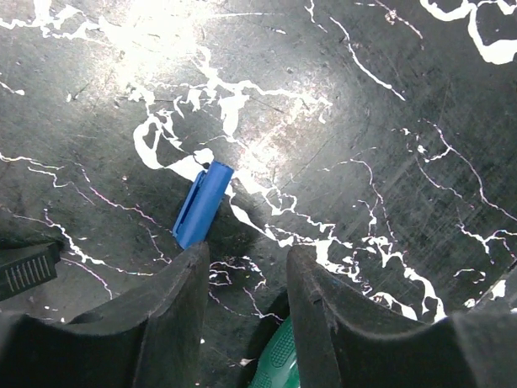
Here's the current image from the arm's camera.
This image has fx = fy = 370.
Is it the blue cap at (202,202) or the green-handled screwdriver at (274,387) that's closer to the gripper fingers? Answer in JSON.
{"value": "blue cap"}
